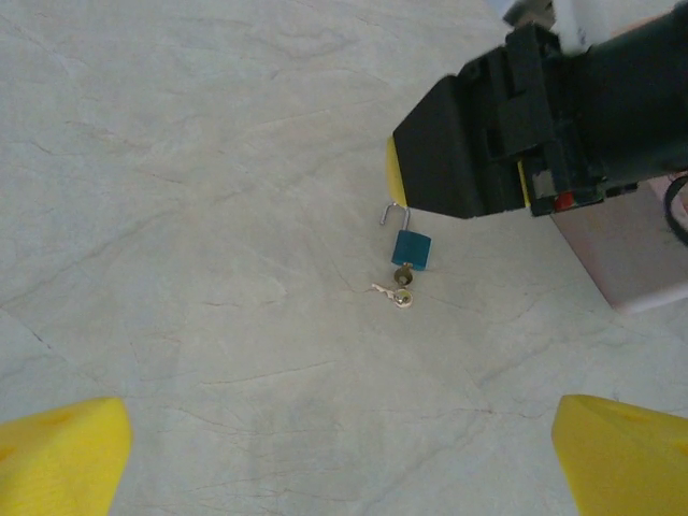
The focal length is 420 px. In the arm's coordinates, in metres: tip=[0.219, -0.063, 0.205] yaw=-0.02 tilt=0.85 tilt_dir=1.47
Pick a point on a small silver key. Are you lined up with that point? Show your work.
Small silver key: pixel (402, 298)
Going straight down, the gripper lands at: (315, 428)
Offset right in the picture ≈ 0.061 m
Offset up in the picture ≈ 0.085 m
Picture right, in the arm's axes = (cos(yaw), sin(yaw)) = (cos(-0.02), sin(-0.02)) = (1.000, -0.020)
Picture up, in the arm's axes = (-sin(yaw), cos(yaw)) = (0.020, 1.000)
Move = offset right × picture right + offset up × picture up = 0.061 × (1.000, -0.020) + 0.085 × (0.020, 1.000) = (0.063, 0.084) m
Target = tip + move = (0.219, -0.063) + (0.063, 0.084) = (0.282, 0.021) m
Length of the move = √(0.063² + 0.084²) = 0.105 m
Lined up (within 0.02 m)? 0.105 ≥ 0.02, so no
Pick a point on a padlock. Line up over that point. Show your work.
Padlock: pixel (412, 249)
Going straight down, the gripper lands at: (315, 428)
Offset right in the picture ≈ 0.068 m
Offset up in the picture ≈ 0.117 m
Picture right, in the arm's axes = (cos(yaw), sin(yaw)) = (cos(-0.02), sin(-0.02)) = (1.000, -0.020)
Picture up, in the arm's axes = (-sin(yaw), cos(yaw)) = (0.020, 1.000)
Move = offset right × picture right + offset up × picture up = 0.068 × (1.000, -0.020) + 0.117 × (0.020, 1.000) = (0.070, 0.116) m
Target = tip + move = (0.219, -0.063) + (0.070, 0.116) = (0.289, 0.053) m
Length of the move = √(0.070² + 0.116²) = 0.135 m
Already lined up (within 0.02 m)? 0.135 ≥ 0.02, so no
